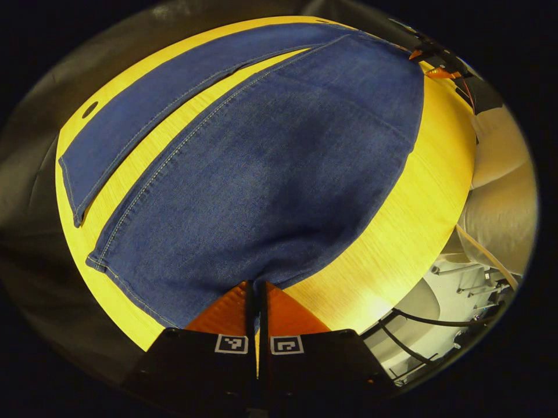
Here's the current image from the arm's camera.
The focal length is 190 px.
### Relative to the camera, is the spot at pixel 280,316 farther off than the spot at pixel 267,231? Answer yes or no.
No.

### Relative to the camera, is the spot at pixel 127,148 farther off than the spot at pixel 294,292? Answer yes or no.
Yes.

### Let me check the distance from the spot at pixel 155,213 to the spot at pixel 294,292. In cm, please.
The distance is about 14.3 cm.

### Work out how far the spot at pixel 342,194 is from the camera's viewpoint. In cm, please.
That's 14.1 cm.

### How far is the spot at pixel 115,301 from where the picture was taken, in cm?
That's 13.1 cm.

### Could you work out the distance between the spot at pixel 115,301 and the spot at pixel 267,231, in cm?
About 21.7 cm, straight-line.

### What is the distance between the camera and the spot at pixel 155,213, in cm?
It's about 14.0 cm away.

